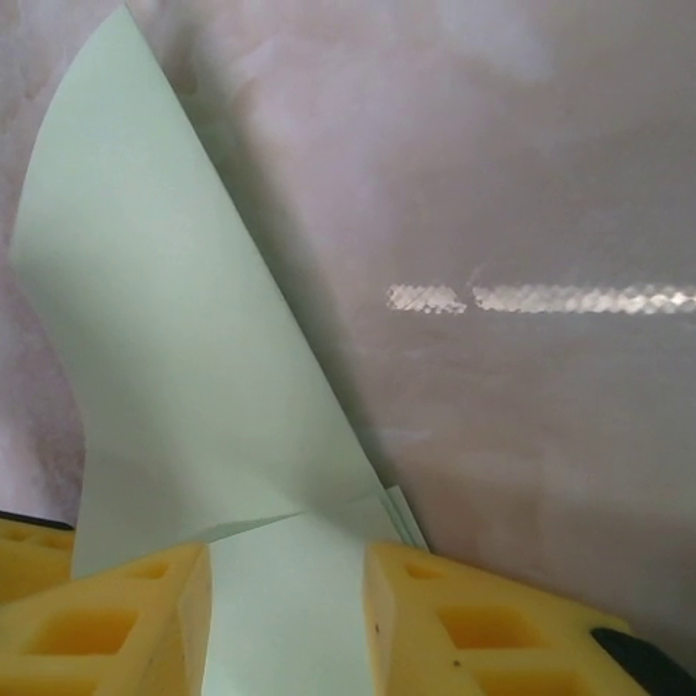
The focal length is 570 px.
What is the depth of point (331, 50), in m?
0.09
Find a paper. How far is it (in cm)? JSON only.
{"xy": [219, 431], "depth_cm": 11.5}
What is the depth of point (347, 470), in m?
0.10
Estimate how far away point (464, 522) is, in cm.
8.1
